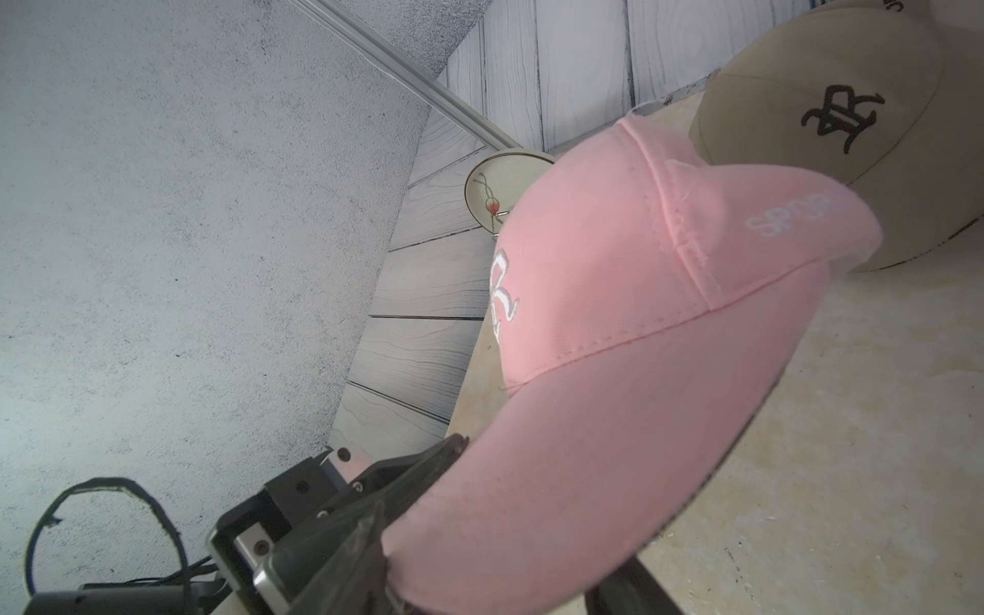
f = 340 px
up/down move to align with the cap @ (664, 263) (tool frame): 60 mm up.
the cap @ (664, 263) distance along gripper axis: 32 mm.
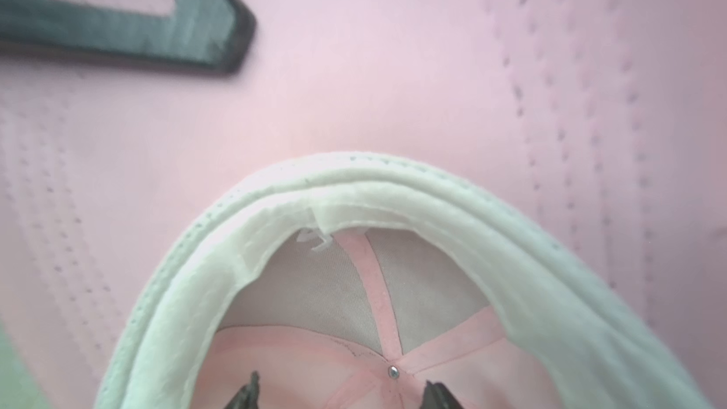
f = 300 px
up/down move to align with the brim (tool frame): 87 mm up.
